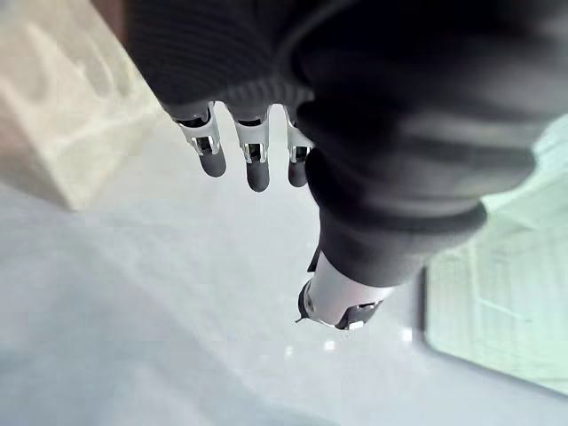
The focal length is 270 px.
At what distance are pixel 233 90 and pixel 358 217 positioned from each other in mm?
47

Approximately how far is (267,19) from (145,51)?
33 mm

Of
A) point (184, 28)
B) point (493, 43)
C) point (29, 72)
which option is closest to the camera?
point (493, 43)

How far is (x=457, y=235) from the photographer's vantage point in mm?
63

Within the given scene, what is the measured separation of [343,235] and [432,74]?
0.041 meters

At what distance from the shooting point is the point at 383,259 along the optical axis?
70mm

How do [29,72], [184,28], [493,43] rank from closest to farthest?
1. [493,43]
2. [184,28]
3. [29,72]

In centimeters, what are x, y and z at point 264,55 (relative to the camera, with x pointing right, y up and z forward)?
(-0.6, 3.7, 6.0)

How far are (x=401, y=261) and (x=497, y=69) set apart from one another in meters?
0.045

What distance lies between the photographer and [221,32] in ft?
0.193

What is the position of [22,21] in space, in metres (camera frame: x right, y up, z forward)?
(-0.100, 0.075, 0.097)

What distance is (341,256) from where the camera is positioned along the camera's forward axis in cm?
7.9

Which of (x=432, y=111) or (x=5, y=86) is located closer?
(x=432, y=111)

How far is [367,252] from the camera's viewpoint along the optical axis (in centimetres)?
7.1

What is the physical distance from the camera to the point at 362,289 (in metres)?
0.085

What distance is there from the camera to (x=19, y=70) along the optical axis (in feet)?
0.357

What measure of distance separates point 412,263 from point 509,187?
0.027 meters

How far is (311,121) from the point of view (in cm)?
6.2

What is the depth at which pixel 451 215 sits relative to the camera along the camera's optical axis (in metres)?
0.060

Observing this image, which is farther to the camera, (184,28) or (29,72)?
(29,72)

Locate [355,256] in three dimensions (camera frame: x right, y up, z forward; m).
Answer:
(0.018, -0.009, 0.075)

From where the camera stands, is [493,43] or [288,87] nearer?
[493,43]

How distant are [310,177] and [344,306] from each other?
0.048m
